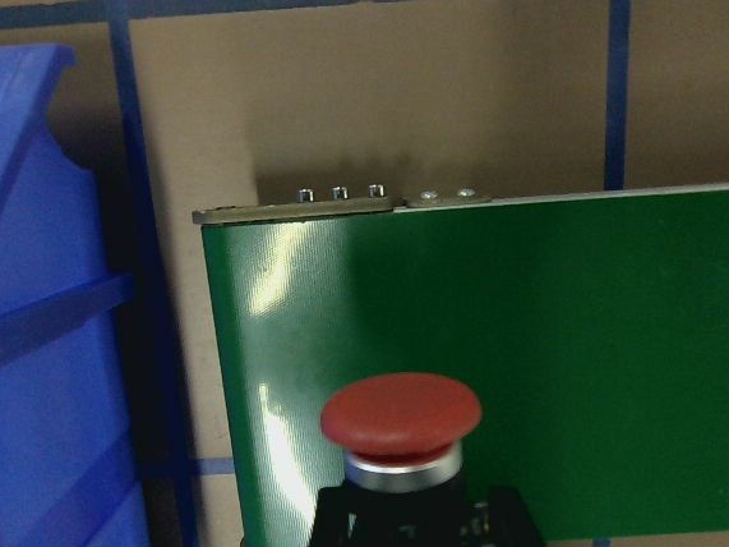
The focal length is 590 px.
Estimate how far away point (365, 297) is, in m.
0.242
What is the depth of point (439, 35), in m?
0.283
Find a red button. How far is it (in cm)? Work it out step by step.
Location: (393, 418)
Endpoints: (321, 418), (479, 418)
Span in pixels = 479 - 321 = 158 px
True span ~ 3.9 cm
Depth = focal length * true span / span in pixels = 590 * 3.9 / 158 = 14.6 cm
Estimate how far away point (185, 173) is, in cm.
29.9
